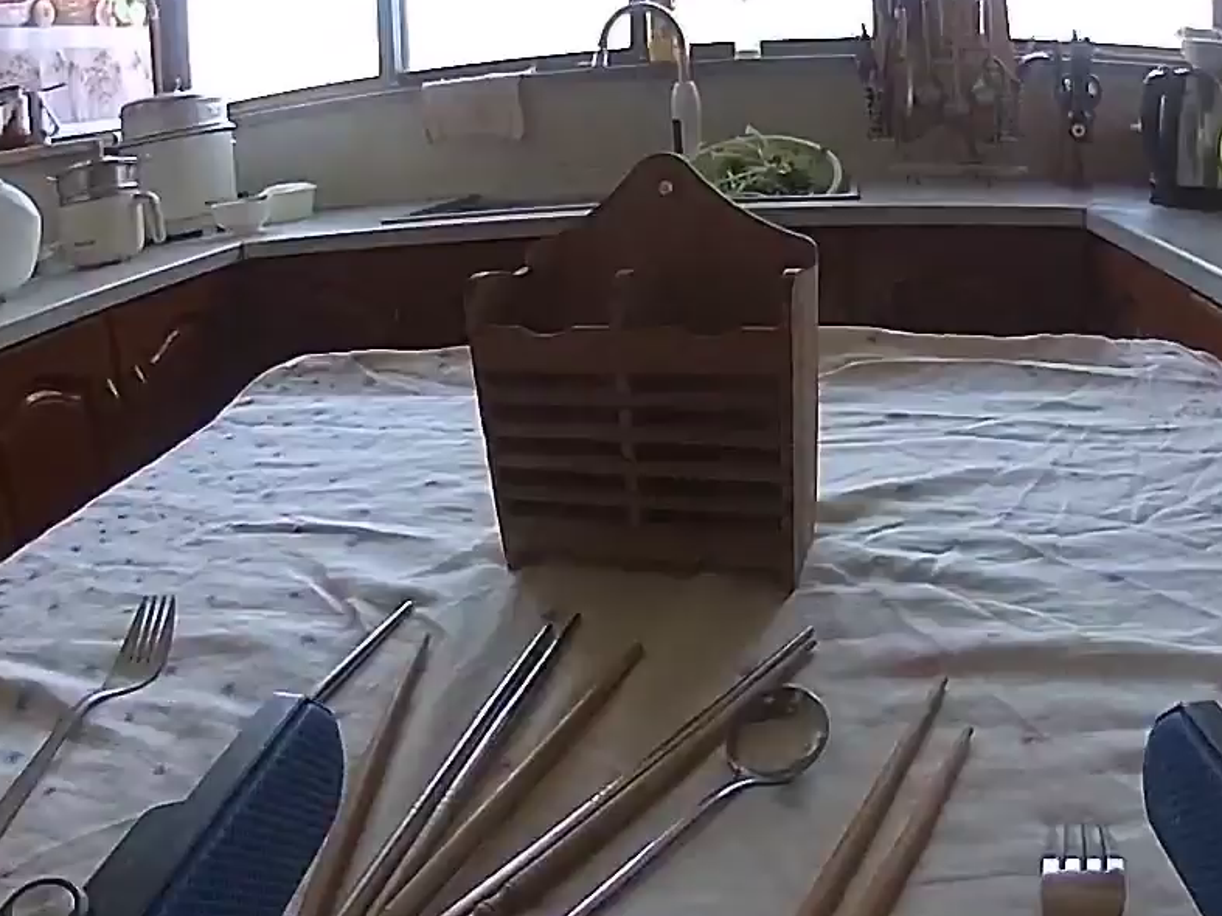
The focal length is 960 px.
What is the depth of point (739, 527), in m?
0.415
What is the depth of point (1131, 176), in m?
1.708
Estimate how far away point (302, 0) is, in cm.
208.7
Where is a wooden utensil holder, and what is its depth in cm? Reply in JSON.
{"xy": [648, 432], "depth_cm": 40.8}
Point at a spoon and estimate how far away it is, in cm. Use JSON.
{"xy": [629, 874], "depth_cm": 25.0}
